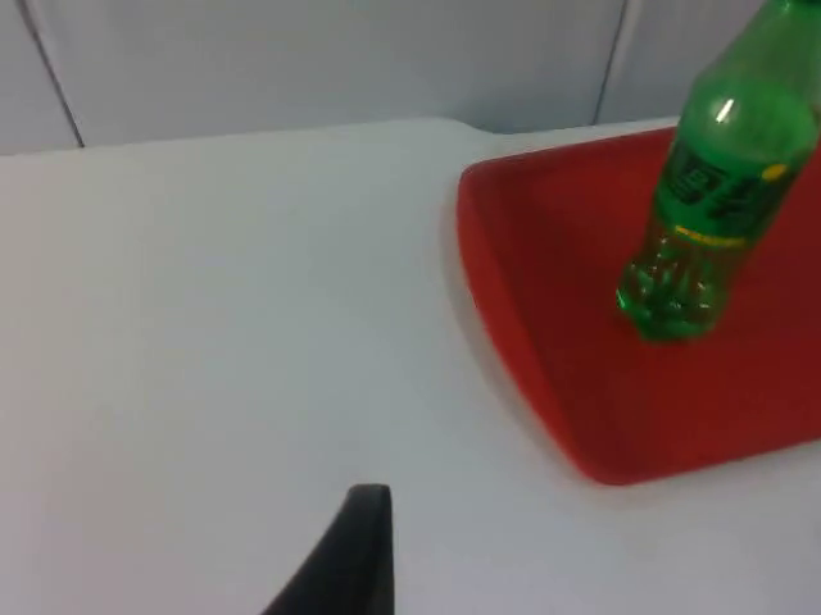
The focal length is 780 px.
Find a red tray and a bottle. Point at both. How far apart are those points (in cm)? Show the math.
Red tray: pixel (552, 221), depth ≈ 54.7 cm
Bottle: pixel (745, 140), depth ≈ 35.4 cm
Gap in the image plane ≈ 5.3 cm
Depth gap = 54.7 - 35.4 = 19.3 cm
Distance = √(gap in the image plane² + depth gap²) = √(5.3² + 19.3²) = 20.0 cm
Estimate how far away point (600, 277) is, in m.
0.518
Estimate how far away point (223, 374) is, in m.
0.470
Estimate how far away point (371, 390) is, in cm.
46.6
